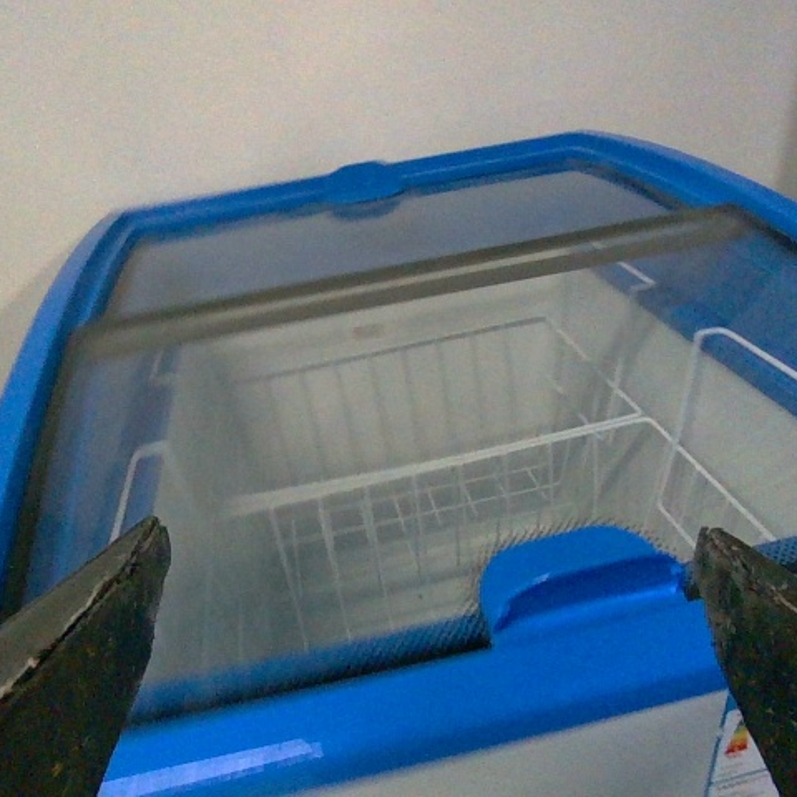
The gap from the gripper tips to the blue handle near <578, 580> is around 169 mm.
